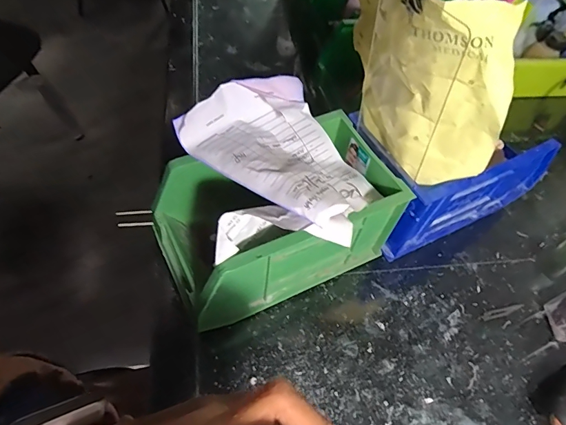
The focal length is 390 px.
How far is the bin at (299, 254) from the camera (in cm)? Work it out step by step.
Edge pixels: (177, 291), (408, 187)
Real size: about 19.9 cm
Size in pixels = sqrt((408 - 177)^2 + (291 - 187)^2) = 253 px
Distance from the camera = focal length * real size / size in pixels = 390 * 19.9 / 253 = 30.7 cm
